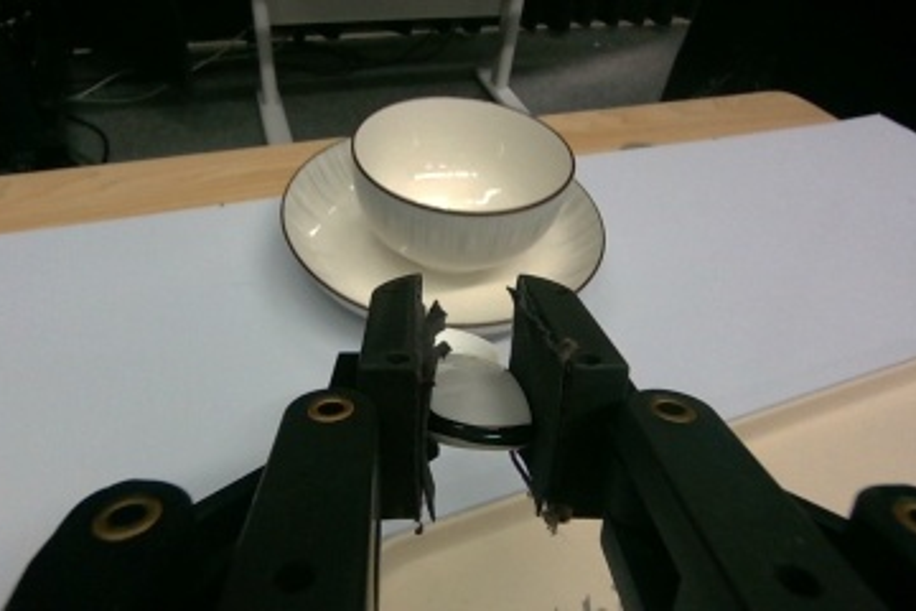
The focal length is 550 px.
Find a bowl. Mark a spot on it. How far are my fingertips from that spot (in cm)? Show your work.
Where the fingertips would meet: at (464, 342), depth ≈ 11.4 cm
Bowl: at (464, 174), depth ≈ 33.0 cm
Forward = object depth - fingertip depth = 33.0 - 11.4 = 21.6 cm
Right of the fingertips ≈ 1.8 cm
Down from the fingertips ≈ -8.6 cm
Total distance = √(forward² + right² + down²) = √(21.6² + 1.8² + (-8.6)²) = 23.3 cm
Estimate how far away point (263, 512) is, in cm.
5.4
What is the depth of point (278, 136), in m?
1.55
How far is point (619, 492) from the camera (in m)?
0.08
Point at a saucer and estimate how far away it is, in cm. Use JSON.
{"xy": [352, 263], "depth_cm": 31.1}
